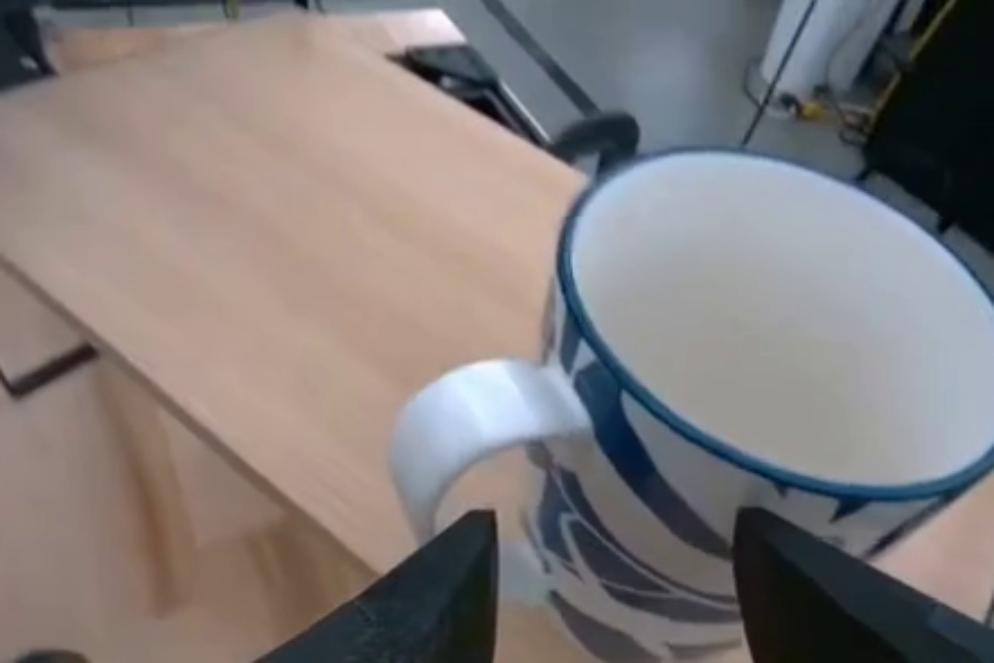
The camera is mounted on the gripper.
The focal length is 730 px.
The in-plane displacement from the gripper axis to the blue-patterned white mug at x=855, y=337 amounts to 46 millimetres to the right and 20 millimetres up.
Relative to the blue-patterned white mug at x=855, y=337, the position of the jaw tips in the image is lower.
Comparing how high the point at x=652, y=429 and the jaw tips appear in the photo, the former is higher.
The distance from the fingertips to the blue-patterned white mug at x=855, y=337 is 63 millimetres.
